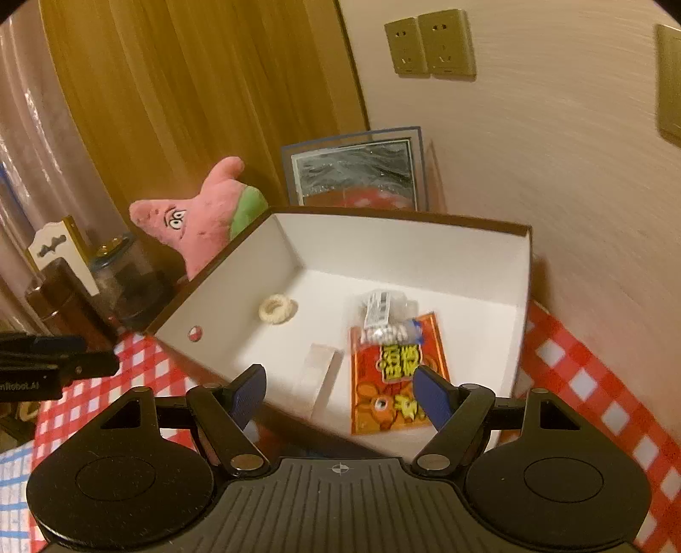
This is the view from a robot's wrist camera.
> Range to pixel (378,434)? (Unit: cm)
approx. 28.1 cm
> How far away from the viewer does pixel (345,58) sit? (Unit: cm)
approx. 46.3 cm
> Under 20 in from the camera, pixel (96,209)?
no
